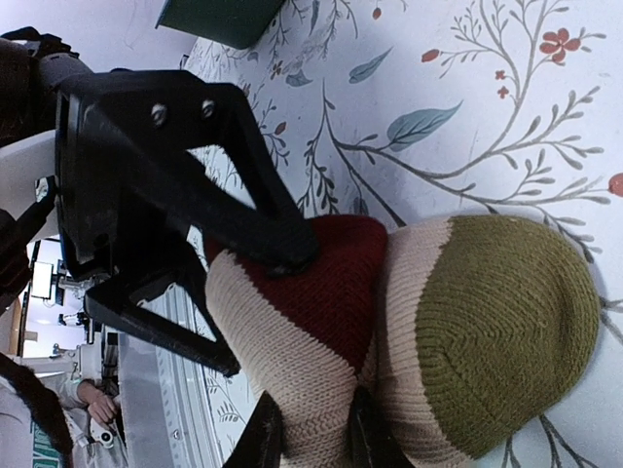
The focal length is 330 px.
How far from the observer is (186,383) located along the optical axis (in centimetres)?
24.6

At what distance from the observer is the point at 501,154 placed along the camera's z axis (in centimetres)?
8.4

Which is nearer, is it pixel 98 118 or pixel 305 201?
pixel 98 118

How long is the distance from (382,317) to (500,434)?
0.046 meters

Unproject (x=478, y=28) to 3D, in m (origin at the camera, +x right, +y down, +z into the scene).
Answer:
(0.059, -0.072, 0.093)

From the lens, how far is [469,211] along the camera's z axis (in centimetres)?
9.1

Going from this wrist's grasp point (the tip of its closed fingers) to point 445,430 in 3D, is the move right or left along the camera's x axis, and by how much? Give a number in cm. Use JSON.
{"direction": "right", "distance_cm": 3.0}

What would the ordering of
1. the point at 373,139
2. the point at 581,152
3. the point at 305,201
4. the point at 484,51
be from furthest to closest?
the point at 305,201
the point at 373,139
the point at 484,51
the point at 581,152

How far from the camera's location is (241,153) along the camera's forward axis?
113 mm

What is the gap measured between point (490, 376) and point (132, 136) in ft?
0.353

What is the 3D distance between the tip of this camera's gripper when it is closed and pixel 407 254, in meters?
0.052

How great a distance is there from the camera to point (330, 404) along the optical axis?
0.074 metres

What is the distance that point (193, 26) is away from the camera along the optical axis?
216 mm

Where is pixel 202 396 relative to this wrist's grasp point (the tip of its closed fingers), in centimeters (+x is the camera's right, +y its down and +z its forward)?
(-8.3, 7.0, 12.4)

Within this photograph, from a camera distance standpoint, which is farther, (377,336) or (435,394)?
(377,336)

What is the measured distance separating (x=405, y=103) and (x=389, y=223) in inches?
1.83

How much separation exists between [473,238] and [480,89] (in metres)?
0.050

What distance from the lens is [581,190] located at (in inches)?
2.55

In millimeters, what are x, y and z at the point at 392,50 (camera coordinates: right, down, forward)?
(34, -77, 125)

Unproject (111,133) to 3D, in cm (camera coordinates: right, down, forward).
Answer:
(-5.6, -2.7, 7.7)

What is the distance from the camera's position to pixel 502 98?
3.36 inches

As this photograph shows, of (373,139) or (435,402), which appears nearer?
(435,402)

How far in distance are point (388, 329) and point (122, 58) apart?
2.260 feet

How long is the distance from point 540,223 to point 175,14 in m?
0.261

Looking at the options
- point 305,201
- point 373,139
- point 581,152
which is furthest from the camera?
point 305,201

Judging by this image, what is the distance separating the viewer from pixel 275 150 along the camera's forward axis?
0.186m

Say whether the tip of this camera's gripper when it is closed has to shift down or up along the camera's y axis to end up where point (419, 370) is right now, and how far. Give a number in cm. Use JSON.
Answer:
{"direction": "up", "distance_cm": 1.9}
